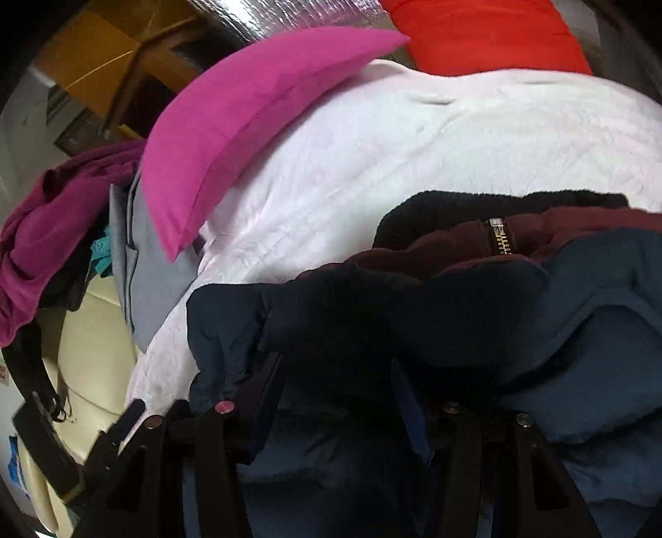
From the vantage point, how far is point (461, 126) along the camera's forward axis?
216 mm

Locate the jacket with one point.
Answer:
[455, 311]

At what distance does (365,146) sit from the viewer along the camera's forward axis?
27.0cm

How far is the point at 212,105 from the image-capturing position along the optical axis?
0.22 metres

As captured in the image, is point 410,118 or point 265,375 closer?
point 265,375

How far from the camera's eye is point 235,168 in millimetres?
276

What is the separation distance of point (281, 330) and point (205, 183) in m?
0.23

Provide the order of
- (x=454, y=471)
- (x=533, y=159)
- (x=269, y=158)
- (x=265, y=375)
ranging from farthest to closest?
(x=269, y=158)
(x=533, y=159)
(x=265, y=375)
(x=454, y=471)

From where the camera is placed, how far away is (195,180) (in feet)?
0.81

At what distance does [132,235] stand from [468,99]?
0.66 meters

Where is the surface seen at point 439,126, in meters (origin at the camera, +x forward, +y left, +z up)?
(0.235, -0.122, 0.194)

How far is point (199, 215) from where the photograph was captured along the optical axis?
281 mm

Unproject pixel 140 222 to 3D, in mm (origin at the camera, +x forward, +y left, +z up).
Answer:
(414, 419, 147)

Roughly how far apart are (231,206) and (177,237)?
0.12 m

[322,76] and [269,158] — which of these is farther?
[269,158]

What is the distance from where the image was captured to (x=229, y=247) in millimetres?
384

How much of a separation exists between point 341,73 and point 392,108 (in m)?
0.08

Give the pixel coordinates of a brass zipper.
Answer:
(499, 240)

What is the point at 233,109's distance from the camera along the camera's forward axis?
0.21m
